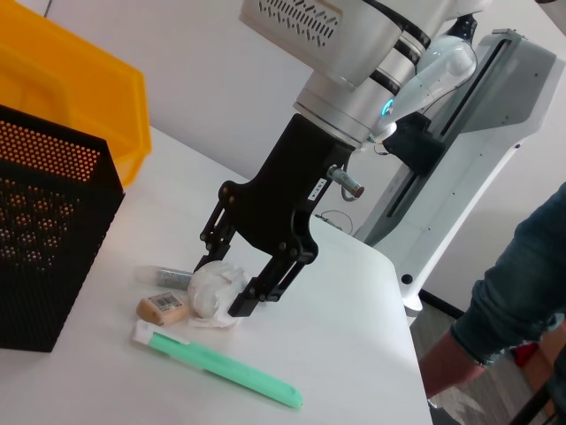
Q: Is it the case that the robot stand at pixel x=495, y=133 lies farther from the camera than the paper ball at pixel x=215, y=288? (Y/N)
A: Y
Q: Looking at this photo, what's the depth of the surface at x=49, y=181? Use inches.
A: Its depth is about 10.2 inches.
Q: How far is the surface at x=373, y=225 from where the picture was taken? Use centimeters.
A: Estimated at 216.1 centimeters.
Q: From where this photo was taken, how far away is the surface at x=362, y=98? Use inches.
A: Estimated at 14.0 inches.
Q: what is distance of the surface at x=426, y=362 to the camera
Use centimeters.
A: 158.4 centimeters, roughly.
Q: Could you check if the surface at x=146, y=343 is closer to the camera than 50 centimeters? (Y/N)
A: Y
